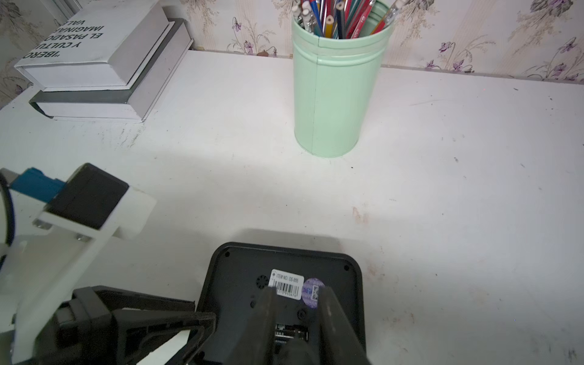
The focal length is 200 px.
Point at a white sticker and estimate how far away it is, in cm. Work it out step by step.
Position in the image: (286, 282)
Edge pixels: (269, 280), (301, 288)
Span in pixels = √((301 - 269)² + (288 - 280)²) = 33 px
Physical span ≈ 3.1 cm
Depth = focal length · physical span / span in pixels = 200 · 3.1 / 33 = 18.8 cm
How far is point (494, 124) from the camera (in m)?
0.341
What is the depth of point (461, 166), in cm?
30.1
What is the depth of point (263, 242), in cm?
25.0
